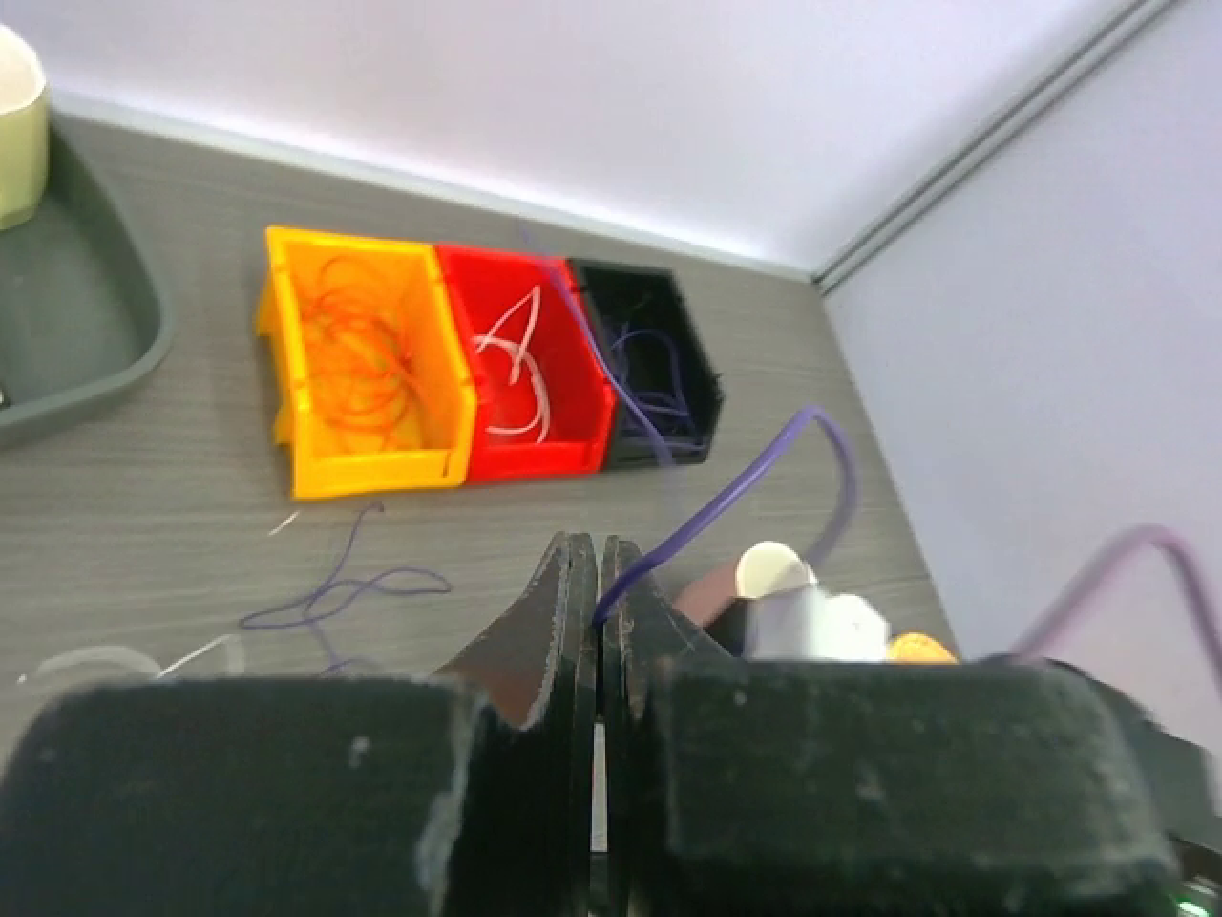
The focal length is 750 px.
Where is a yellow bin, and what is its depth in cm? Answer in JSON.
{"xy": [337, 463], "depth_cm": 48.6}
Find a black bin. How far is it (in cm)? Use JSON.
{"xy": [655, 354], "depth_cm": 71.6}
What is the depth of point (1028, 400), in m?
0.807
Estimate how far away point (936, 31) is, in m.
0.708
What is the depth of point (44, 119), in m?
0.444
